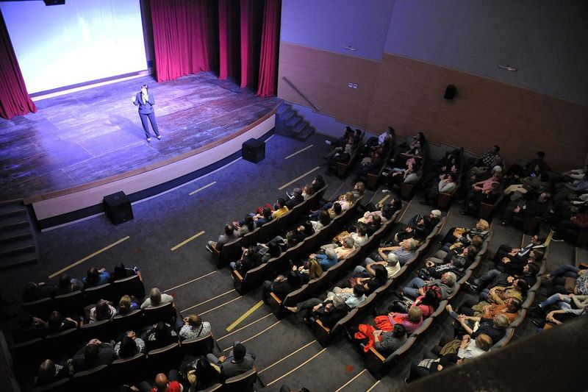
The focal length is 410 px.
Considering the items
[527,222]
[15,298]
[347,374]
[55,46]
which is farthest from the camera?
[55,46]

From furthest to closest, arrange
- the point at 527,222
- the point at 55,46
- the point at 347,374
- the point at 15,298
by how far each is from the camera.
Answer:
the point at 55,46 > the point at 527,222 > the point at 15,298 > the point at 347,374

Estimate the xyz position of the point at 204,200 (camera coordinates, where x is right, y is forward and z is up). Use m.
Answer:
(-1.78, 8.24, -0.09)

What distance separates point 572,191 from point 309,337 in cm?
544

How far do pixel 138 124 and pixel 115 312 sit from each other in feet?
16.9

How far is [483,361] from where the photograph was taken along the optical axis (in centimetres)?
52

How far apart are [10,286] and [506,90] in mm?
9450

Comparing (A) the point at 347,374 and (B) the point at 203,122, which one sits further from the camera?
(B) the point at 203,122

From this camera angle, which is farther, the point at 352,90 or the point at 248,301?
the point at 352,90

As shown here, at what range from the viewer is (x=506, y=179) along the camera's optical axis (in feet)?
26.8

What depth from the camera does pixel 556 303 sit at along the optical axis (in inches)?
209

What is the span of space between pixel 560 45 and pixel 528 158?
2.24m

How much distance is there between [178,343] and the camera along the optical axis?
4.74 m

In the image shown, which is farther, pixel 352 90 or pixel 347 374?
pixel 352 90

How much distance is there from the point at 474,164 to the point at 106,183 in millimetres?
7274

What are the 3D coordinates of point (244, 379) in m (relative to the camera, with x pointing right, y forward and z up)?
(-0.52, 4.34, -1.92)

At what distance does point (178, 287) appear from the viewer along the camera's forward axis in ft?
20.5

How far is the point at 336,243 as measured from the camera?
6.79 meters

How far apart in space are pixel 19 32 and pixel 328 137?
725 centimetres

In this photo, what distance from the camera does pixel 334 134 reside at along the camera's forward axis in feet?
36.0

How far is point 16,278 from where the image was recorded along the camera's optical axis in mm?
6211

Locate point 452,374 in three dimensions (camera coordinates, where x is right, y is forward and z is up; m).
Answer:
(0.19, 0.48, -0.21)

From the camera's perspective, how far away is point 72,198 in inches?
279
